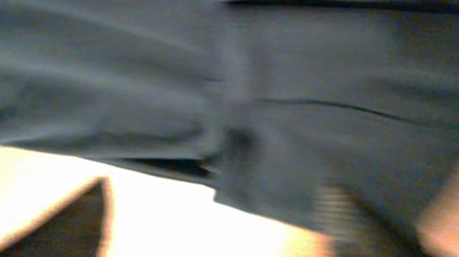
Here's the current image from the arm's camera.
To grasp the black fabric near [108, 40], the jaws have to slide left.
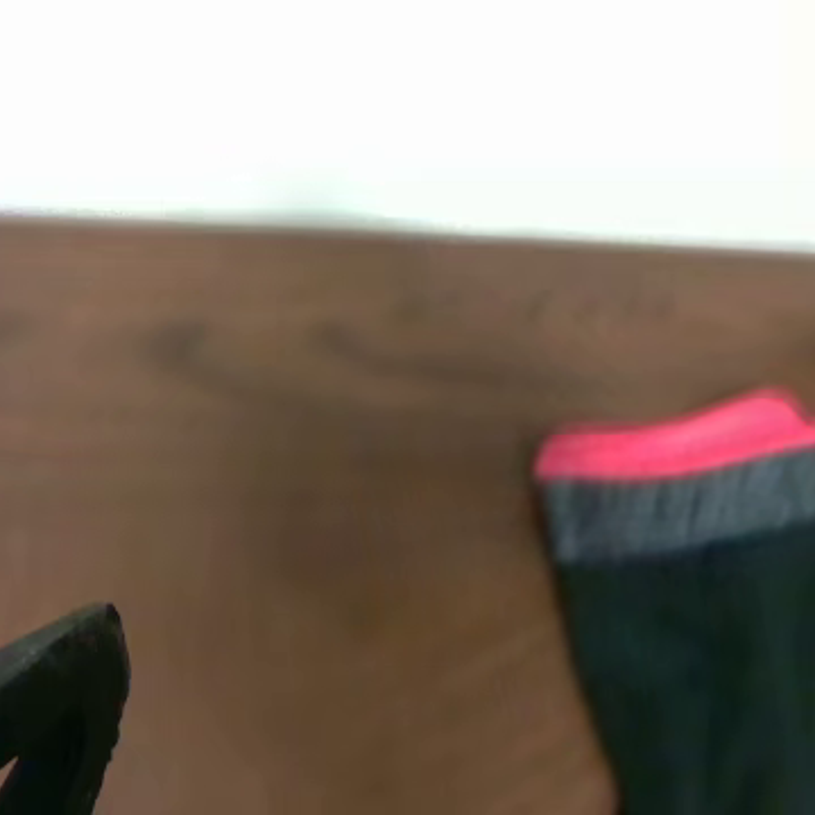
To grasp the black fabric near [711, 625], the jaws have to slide right.
